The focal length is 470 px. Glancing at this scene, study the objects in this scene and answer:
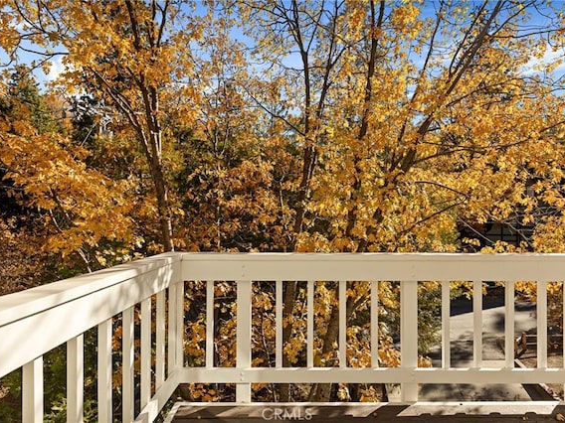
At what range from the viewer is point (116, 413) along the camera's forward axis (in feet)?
19.4

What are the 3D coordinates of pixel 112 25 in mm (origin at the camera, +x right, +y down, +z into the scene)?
(-1466, -1613, 4097)

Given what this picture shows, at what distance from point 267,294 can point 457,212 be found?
2.39m

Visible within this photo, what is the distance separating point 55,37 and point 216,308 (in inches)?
151

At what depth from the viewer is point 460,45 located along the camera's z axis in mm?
4580

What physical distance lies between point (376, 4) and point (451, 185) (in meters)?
1.94

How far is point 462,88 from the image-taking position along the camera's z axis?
4.55 m

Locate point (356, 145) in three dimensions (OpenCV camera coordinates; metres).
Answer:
(0.70, -0.62, 4.41)

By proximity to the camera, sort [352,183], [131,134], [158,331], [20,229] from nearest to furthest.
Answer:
[158,331] < [352,183] < [131,134] < [20,229]

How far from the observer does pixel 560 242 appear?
5.05m

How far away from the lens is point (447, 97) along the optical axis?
431 centimetres

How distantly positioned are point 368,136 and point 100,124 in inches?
123

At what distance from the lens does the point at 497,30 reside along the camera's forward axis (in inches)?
173

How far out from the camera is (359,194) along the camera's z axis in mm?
4470

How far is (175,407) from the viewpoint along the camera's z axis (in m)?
2.31

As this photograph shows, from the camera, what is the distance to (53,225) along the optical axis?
560 centimetres

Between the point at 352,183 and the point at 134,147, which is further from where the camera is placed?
the point at 134,147

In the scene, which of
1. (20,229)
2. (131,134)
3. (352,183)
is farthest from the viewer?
(20,229)

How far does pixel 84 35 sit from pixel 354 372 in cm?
325

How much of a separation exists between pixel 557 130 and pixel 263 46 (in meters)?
3.03

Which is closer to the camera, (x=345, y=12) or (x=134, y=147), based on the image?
(x=345, y=12)

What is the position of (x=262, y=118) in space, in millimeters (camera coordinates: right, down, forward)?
(-243, -1114, 5645)

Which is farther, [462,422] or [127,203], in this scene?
[127,203]
